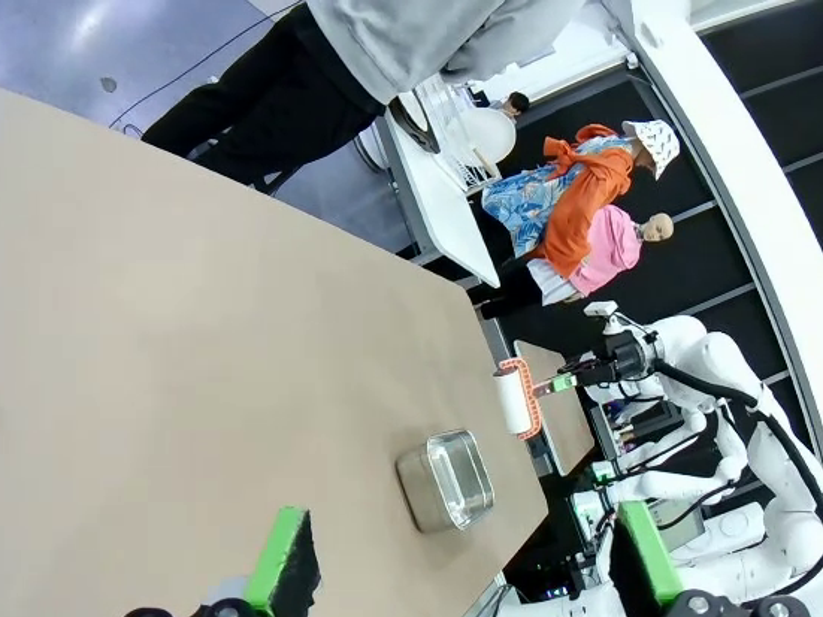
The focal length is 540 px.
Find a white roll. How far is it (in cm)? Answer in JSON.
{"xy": [510, 387], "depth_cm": 86.1}
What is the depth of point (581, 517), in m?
2.075
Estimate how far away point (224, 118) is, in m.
1.261
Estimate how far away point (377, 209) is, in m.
3.235
